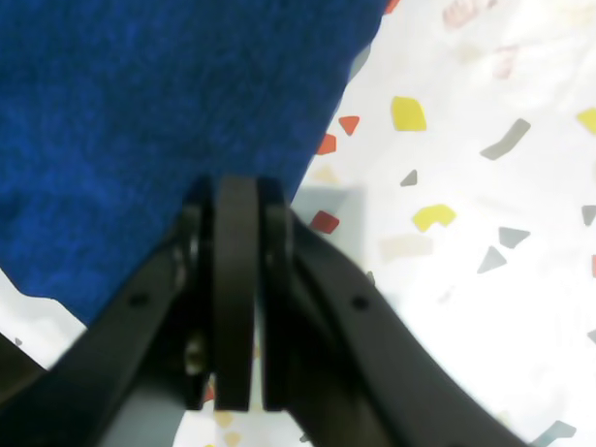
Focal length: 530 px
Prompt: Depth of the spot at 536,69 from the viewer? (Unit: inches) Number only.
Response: 6.5

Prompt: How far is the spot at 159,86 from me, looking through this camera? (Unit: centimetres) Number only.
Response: 18.5

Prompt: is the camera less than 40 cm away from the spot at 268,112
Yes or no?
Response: yes

